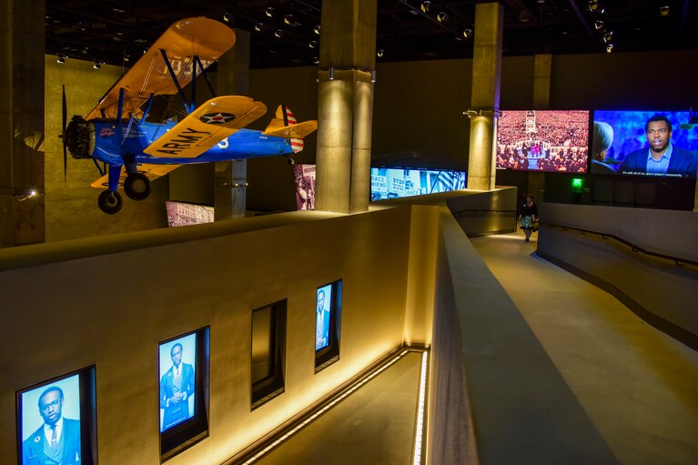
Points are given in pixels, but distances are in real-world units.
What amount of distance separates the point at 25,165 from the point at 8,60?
77.5 inches

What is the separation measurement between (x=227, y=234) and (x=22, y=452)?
3.24 m

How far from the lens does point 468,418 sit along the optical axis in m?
1.96

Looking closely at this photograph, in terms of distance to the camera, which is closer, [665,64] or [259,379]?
[259,379]

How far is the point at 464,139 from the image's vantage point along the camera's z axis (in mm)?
22453

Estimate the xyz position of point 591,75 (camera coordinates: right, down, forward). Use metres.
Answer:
(8.14, -5.27, 20.11)

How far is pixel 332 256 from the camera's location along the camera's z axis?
9.88 meters

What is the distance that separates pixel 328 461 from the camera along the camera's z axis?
26.1 feet

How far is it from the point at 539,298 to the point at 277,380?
3965 millimetres

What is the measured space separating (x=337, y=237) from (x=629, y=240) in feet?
14.7

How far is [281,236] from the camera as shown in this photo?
8492mm

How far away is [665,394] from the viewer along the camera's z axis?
4.91m

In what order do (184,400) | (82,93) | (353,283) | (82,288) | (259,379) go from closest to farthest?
1. (82,288)
2. (184,400)
3. (259,379)
4. (353,283)
5. (82,93)

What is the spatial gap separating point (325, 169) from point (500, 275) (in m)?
3.78

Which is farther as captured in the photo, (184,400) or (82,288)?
(184,400)

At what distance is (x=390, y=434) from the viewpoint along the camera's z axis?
900 cm

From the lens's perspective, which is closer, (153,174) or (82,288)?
(82,288)

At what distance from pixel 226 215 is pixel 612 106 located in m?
13.2

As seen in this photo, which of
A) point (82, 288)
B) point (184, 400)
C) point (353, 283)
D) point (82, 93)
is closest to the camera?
point (82, 288)

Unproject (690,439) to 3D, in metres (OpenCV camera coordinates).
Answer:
(2.31, 1.40, 4.05)

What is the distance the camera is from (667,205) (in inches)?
764

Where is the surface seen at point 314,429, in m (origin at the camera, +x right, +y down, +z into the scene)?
(-0.52, 2.94, 8.95)

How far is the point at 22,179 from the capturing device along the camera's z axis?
11625mm
